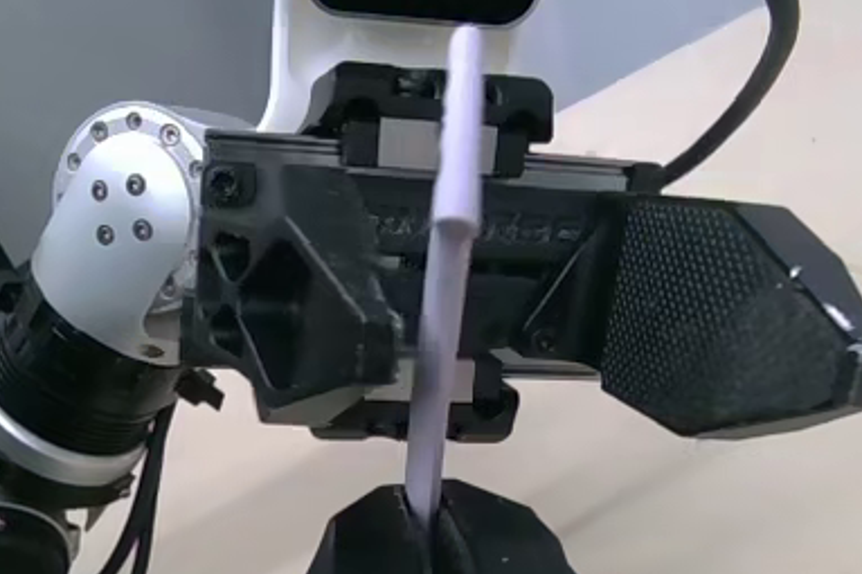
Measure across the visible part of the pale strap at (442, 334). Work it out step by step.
Actual size ≈ 5.1 cm
Opposite edges: (422, 527), (475, 28)
Size in the image = √((475 - 422)² + (527 - 28)²) = 502 px
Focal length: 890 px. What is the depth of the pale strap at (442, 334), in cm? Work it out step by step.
Depth = focal length · actual size / size in the image = 890 · 5.1 / 502 = 9.0 cm
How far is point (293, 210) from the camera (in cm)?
11.4
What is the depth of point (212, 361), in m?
0.14
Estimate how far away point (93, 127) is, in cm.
24.5
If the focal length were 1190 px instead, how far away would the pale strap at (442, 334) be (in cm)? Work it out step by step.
Depth = focal length · actual size / size in the image = 1190 · 5.1 / 502 = 12.1 cm
